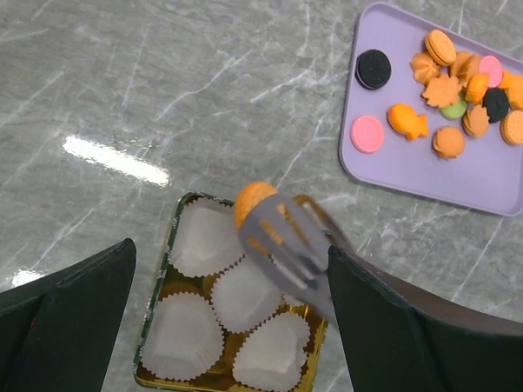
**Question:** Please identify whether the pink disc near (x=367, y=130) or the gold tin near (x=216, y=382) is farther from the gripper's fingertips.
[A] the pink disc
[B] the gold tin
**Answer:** A

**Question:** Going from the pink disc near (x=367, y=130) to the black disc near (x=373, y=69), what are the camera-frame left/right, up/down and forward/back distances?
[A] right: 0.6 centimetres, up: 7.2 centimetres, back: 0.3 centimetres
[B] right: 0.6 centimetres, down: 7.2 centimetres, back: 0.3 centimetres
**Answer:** A

